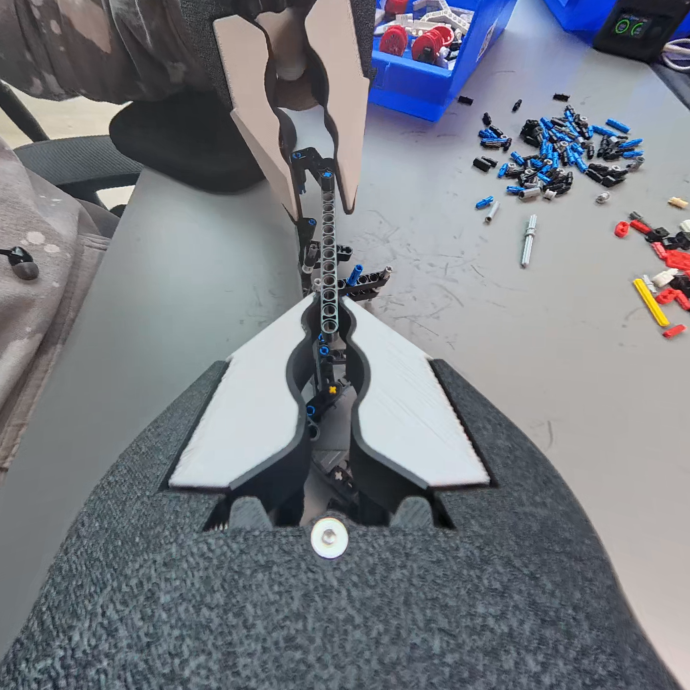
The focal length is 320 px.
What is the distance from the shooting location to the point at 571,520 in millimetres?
62

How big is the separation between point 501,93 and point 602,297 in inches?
11.19

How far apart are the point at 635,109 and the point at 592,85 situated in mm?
57

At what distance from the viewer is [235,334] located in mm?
226

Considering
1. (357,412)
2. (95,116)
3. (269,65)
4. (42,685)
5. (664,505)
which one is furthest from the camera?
(95,116)

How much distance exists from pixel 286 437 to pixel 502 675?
49 mm

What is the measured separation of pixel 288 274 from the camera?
9.84 inches

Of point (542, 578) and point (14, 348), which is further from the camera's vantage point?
point (14, 348)

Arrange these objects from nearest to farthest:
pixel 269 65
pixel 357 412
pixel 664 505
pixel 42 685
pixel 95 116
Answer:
pixel 42 685
pixel 357 412
pixel 269 65
pixel 664 505
pixel 95 116

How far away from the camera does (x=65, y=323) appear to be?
222 millimetres

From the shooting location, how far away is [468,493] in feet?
0.213

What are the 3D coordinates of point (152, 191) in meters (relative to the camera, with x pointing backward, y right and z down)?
(-0.286, -0.180, -0.144)

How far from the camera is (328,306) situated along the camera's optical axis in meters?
0.134

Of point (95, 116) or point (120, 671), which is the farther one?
point (95, 116)

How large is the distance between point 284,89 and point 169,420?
22.7cm

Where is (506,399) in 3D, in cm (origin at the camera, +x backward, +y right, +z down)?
(-21.2, 10.2, 3.3)

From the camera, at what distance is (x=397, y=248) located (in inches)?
10.41

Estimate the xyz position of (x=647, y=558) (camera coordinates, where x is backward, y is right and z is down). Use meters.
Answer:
(-0.178, 0.155, 0.109)

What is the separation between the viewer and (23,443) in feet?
0.622

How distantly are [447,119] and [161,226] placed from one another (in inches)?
12.42

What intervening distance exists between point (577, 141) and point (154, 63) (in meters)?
0.408

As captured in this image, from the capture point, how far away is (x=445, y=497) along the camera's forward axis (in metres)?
0.064

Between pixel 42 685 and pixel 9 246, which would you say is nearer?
pixel 42 685
